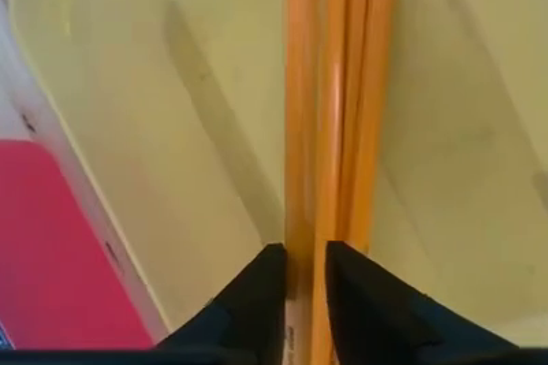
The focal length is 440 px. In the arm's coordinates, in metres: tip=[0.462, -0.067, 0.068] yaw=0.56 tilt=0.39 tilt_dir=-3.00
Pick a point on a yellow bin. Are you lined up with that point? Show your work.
Yellow bin: pixel (528, 228)
Spot straight below the gripper: (350, 200)
Offset right in the picture ≈ 0.063 m
Offset up in the picture ≈ -0.005 m
Picture right, in the arm's axes = (cos(yaw), sin(yaw)) = (cos(0.56), sin(0.56)) = (0.847, 0.531)
Picture up, in the arm's axes = (-sin(yaw), cos(yaw)) = (-0.531, 0.847)
Move = offset right · picture right + offset up · picture up = 0.063 · (0.847, 0.531) + (-0.005) · (-0.531, 0.847) = (0.056, 0.029) m
New position = tip + move = (0.462, -0.067) + (0.056, 0.029) = (0.518, -0.038) m
Distance to move = √(0.056² + 0.029²) = 0.063 m
Lined up (within 0.02 m)? 0.063 ≥ 0.02, so no
